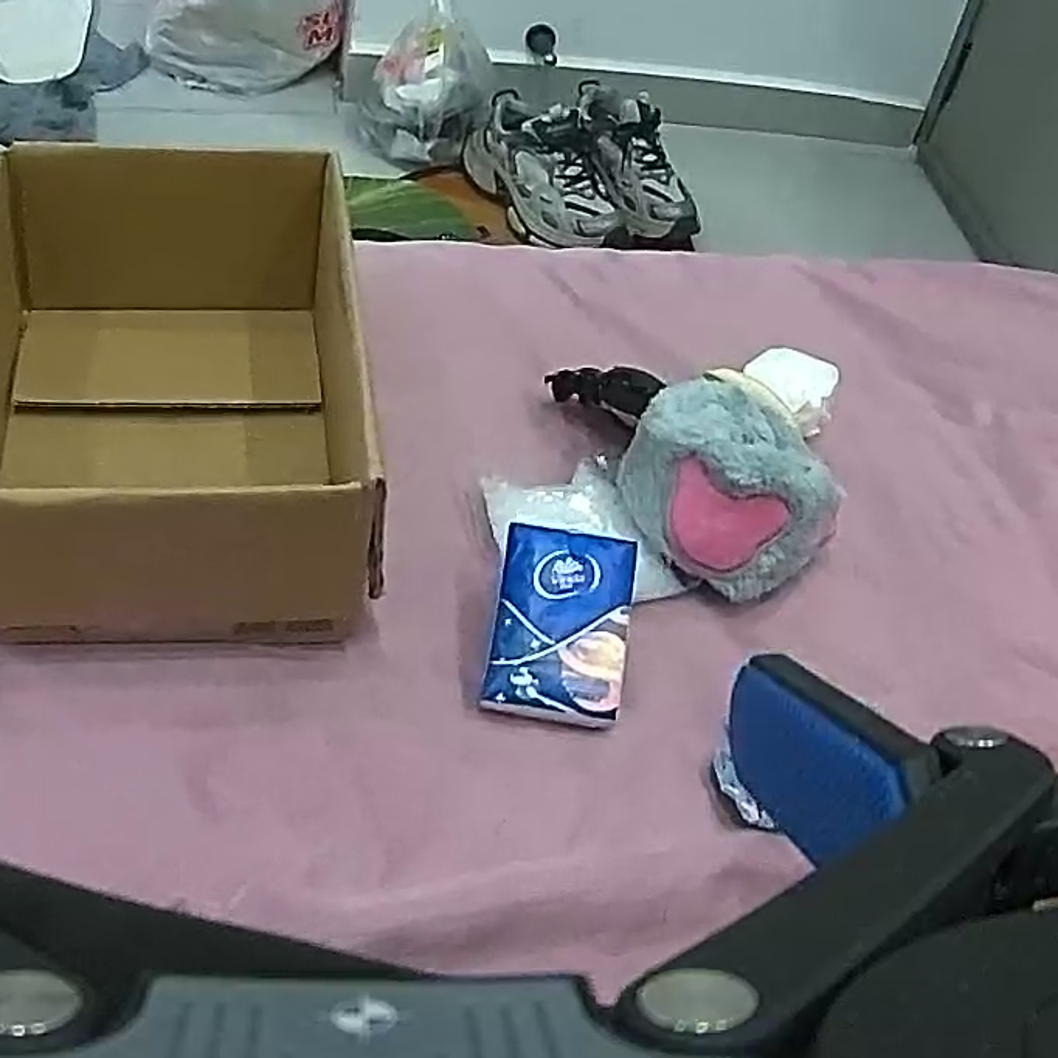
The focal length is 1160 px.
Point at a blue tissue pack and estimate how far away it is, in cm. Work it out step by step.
Location: (557, 625)
Edges: (546, 719), (578, 532)
Apparent size = √((578 - 546)² + (719 - 532)²) = 190 px
Actual size ≈ 7.2 cm
Distance = focal length × actual size / apparent size = 1160 × 7.2 / 190 = 44.0 cm
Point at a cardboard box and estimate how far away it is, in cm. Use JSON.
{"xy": [152, 456], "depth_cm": 49.2}
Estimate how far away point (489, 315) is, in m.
0.579
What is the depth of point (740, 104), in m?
1.599
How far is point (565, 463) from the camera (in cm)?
51.6
